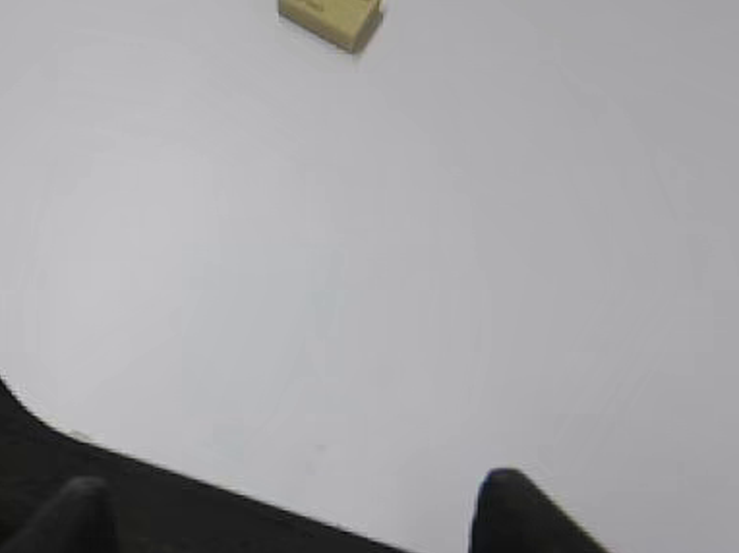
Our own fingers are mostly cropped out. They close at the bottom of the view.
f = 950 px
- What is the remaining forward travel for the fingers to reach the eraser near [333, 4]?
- About 25 centimeters
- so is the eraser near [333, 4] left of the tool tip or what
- No
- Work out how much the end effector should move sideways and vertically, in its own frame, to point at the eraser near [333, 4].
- Right: 2 centimeters, up: 4 centimeters
